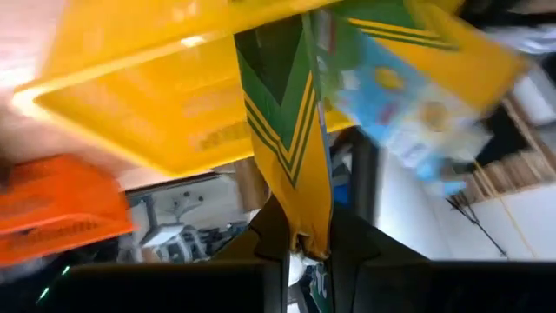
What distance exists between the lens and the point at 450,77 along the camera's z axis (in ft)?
0.327

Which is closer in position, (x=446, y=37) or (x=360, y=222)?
(x=360, y=222)

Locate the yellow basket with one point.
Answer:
(165,87)

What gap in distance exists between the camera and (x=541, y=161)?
2.193m

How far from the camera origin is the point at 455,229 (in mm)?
2942

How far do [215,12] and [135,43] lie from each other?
2.9 centimetres

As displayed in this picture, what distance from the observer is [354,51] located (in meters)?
0.122

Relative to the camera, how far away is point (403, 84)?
4.52 inches

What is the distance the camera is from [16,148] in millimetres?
209

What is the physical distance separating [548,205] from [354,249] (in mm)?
2953

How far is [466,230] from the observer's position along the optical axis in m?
2.808

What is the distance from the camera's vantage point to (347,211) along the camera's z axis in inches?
3.29

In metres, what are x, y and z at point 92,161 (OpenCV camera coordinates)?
(-0.169, 0.006, 0.256)

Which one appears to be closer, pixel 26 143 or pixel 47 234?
pixel 26 143

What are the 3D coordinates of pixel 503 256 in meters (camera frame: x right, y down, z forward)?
(1.996, 0.888, 2.460)

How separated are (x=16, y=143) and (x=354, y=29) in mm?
243

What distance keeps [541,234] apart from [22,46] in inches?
121.02

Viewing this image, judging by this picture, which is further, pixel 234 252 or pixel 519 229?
pixel 519 229
